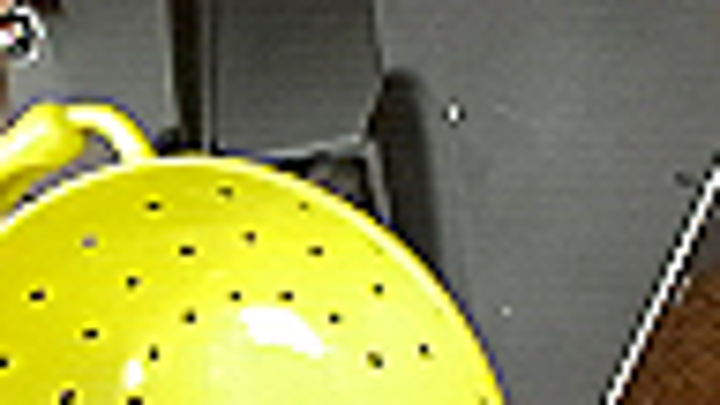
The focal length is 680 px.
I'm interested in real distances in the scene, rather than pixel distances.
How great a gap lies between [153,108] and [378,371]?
1.588 feet

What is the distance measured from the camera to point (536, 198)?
403 millimetres

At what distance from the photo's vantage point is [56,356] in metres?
0.14

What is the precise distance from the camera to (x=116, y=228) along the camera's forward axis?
0.440ft

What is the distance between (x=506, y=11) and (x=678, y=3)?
100mm

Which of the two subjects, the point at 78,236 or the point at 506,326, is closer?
the point at 78,236

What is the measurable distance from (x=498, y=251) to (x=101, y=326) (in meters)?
0.30

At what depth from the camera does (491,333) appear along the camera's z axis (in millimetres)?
411

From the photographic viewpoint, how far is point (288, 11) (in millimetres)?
553

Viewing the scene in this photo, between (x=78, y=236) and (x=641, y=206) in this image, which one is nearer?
(x=78, y=236)

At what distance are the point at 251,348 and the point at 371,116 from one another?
0.31 meters

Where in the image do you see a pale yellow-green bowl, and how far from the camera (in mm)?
(191, 363), 149 mm

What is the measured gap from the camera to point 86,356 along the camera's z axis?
0.14 meters

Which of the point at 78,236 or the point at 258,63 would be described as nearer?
the point at 78,236

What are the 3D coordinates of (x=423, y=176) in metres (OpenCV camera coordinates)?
(0.041, -0.017, 0.435)

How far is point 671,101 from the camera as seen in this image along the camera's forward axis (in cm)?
37.1

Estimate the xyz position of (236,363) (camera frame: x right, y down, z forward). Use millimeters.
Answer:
(-26, 35, 149)

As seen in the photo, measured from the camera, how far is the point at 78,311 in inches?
5.50
